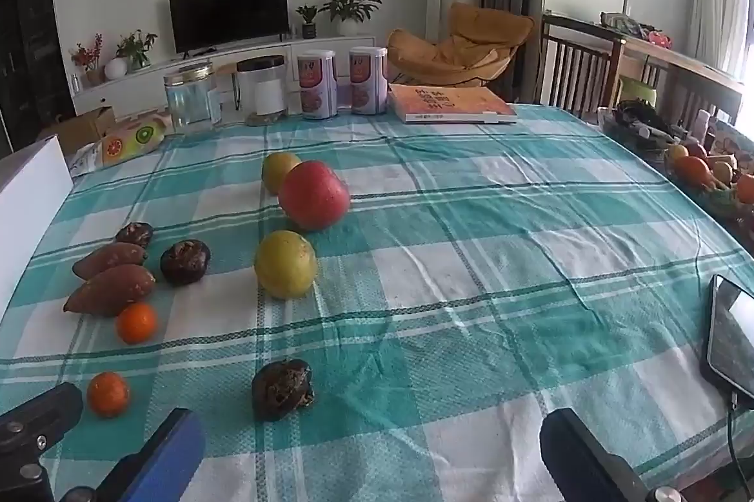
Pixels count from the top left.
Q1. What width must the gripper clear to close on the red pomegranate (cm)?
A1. 5.7 cm

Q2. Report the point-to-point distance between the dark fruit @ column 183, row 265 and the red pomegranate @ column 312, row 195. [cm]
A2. 12.9 cm

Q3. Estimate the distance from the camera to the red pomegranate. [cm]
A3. 34.2 cm

